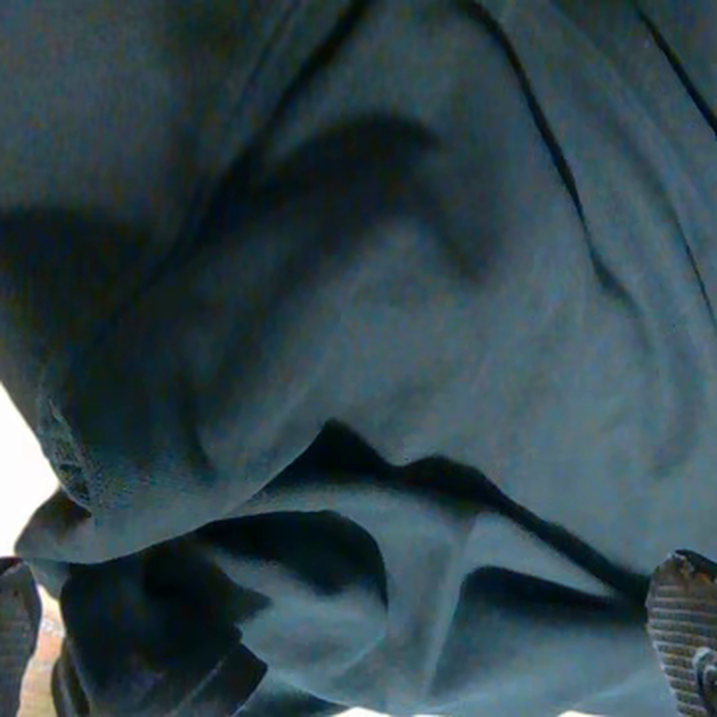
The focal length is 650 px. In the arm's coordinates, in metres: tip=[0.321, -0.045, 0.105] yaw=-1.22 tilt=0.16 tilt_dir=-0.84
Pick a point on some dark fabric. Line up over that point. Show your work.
Dark fabric: pixel (463, 289)
Going straight down, the gripper lands at: (293, 357)
Offset right in the image ~ 0.049 m
Offset up in the image ~ 0.015 m
Image right, in the arm's axes = (cos(yaw), sin(yaw)) = (cos(-1.22), sin(-1.22)) = (0.344, -0.939)
Image up, in the arm's axes = (-sin(yaw), cos(yaw)) = (0.939, 0.344)
Move = offset right * image right + offset up * image up = 0.049 * (0.344, -0.939) + 0.015 * (0.939, 0.344) = (0.031, -0.041) m
Goal = tip + move = (0.321, -0.045) + (0.031, -0.041) = (0.352, -0.086) m
Distance to move = sqrt(0.031**2 + (-0.041)**2) = 0.051 m
Already lined up (within 0.02 m)? 0.051 >= 0.02, so no
